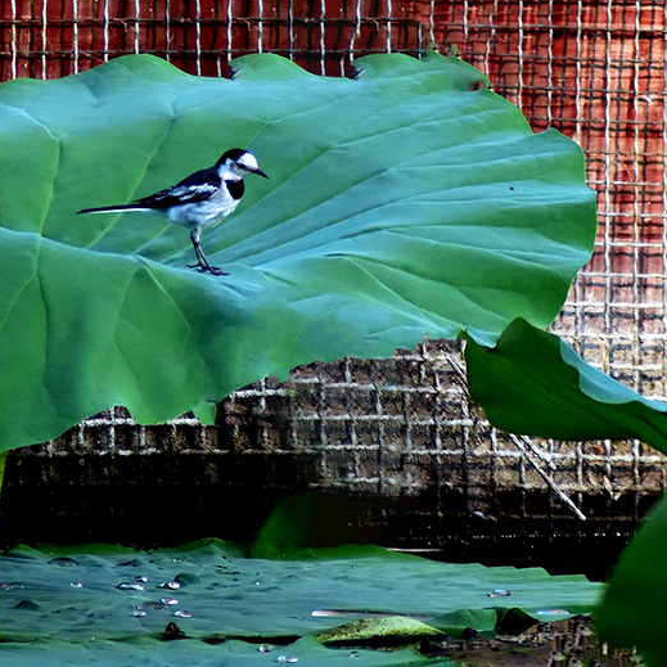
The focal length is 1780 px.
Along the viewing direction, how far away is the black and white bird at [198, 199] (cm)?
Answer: 168.4 cm
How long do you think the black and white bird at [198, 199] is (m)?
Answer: 0.179 m
